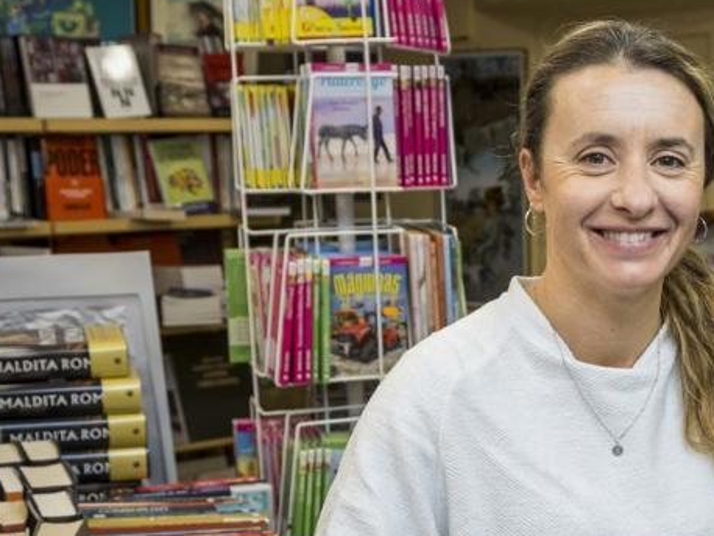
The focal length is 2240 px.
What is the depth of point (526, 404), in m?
1.706
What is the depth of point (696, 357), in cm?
177.0
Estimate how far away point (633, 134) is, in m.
1.678
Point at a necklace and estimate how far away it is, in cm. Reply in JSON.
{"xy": [596, 410], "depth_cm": 172.5}
